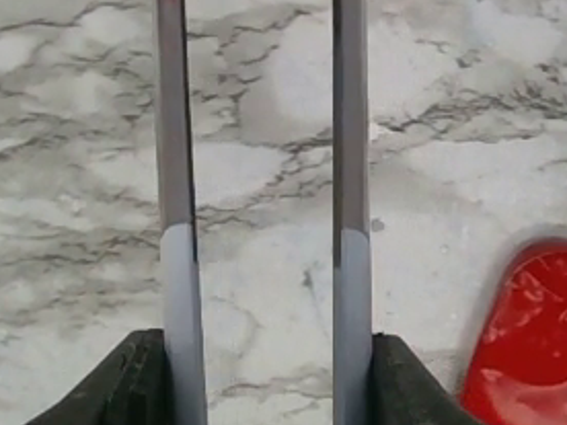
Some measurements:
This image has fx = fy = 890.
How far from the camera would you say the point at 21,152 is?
35.3 centimetres.
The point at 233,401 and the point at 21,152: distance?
13.4 centimetres.
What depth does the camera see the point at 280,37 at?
33.2 centimetres.
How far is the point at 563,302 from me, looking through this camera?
35.2 centimetres.
